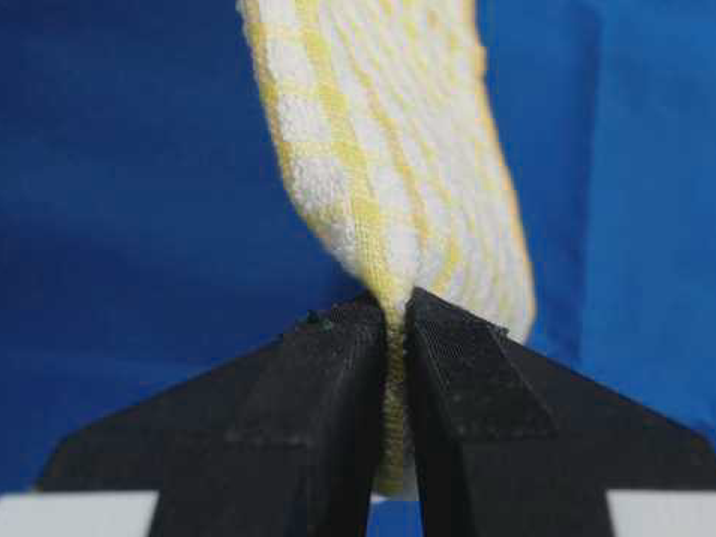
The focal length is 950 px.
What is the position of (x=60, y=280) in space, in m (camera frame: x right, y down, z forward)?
(-0.091, 0.004, 0.294)

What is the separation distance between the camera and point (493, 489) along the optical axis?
73 mm

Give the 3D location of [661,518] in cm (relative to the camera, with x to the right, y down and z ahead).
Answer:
(2.2, 1.8, 6.8)

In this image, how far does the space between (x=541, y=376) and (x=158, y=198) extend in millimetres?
225

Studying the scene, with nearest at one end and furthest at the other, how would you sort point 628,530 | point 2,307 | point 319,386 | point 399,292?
1. point 628,530
2. point 319,386
3. point 399,292
4. point 2,307

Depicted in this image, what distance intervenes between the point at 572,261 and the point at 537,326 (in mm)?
26

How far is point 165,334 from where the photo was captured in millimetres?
291

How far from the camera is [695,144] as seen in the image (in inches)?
12.69

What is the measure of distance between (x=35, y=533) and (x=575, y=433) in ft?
0.143

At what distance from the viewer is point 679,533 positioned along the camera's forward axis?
67 millimetres

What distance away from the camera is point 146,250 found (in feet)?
0.982

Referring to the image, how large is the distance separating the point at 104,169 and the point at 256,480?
249mm

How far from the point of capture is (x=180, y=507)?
7.1cm

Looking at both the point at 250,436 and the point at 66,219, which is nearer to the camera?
the point at 250,436

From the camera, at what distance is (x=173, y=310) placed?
0.294 m

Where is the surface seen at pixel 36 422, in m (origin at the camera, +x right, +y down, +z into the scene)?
(-0.094, 0.045, 0.281)

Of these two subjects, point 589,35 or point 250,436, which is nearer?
point 250,436

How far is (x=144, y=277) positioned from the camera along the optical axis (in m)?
0.296

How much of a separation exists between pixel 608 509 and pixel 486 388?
0.026 metres

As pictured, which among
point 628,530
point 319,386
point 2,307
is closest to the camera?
point 628,530

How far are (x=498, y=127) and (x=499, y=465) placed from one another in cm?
25.5

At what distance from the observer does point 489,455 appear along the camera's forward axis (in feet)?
0.252

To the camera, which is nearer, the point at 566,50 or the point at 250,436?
the point at 250,436
